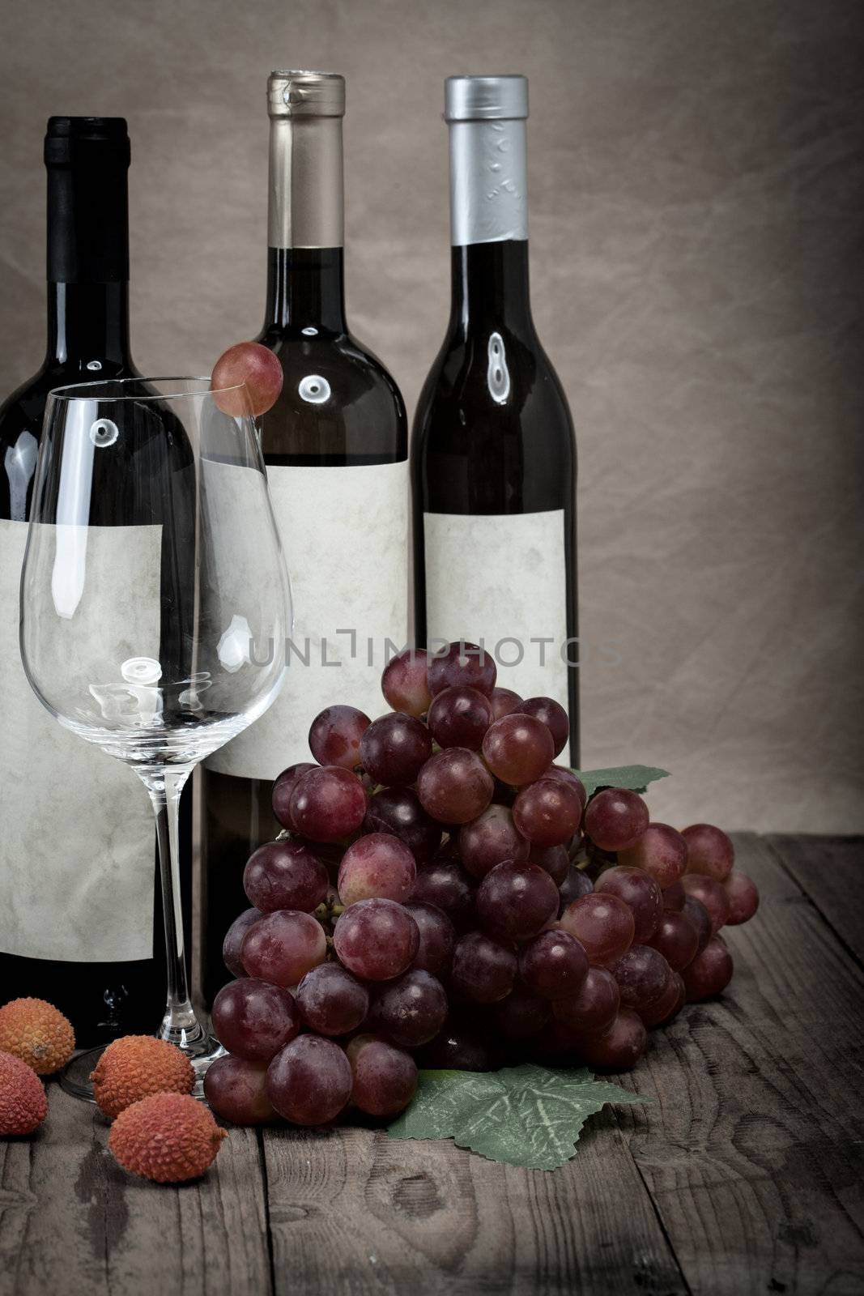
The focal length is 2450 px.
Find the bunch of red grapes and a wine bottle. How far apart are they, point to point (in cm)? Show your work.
Bunch of red grapes: at (457, 907), depth ≈ 76.0 cm
Wine bottle: at (311, 492), depth ≈ 81.9 cm
Offset in the image plane ≈ 14.1 cm
Depth offset = 81.9 − 76.0 = 5.9 cm
Straight-line distance = √(offset in the image plane² + depth offset²) = √(14.1² + 5.9²) = 15.3 cm
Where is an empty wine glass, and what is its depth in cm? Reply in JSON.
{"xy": [155, 602], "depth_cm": 73.3}
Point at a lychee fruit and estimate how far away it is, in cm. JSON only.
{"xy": [166, 1138], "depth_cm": 69.9}
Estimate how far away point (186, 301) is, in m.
1.048
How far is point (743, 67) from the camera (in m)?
1.045
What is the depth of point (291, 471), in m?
0.820
